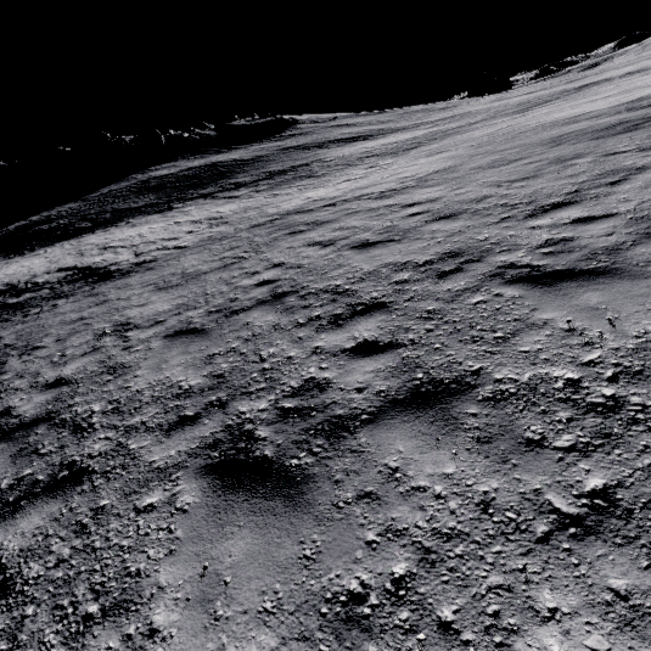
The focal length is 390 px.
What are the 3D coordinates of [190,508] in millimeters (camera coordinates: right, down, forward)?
(-1149, 1544, 3394)

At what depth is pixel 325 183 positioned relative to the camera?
22.3 meters

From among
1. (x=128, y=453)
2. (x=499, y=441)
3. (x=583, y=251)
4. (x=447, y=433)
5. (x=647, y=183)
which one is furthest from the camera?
(x=647, y=183)

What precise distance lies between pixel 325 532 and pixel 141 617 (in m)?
1.33

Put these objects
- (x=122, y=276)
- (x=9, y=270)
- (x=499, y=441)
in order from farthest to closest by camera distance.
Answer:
(x=9, y=270) > (x=122, y=276) > (x=499, y=441)

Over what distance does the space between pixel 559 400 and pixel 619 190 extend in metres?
5.49

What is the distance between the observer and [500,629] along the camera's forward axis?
2.00m

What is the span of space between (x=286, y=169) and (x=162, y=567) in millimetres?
34640

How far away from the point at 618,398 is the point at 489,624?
189 centimetres

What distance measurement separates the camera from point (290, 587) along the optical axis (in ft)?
8.33

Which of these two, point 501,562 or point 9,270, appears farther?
point 9,270

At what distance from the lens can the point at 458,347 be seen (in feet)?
13.4

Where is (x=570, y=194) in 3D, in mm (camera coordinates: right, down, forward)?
(4569, -2469, 7111)

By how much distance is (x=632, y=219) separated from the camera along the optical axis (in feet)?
17.5

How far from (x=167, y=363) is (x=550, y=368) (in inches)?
205

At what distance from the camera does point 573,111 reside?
17.9m

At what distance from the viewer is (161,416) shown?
483 cm

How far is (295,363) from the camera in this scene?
4.88 metres

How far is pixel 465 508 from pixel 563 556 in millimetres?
580

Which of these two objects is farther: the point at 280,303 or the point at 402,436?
the point at 280,303

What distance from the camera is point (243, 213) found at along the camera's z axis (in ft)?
67.5

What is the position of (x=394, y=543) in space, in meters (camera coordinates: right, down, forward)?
(0.45, 1.39, 2.55)

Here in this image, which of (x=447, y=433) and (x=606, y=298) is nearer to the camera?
(x=447, y=433)
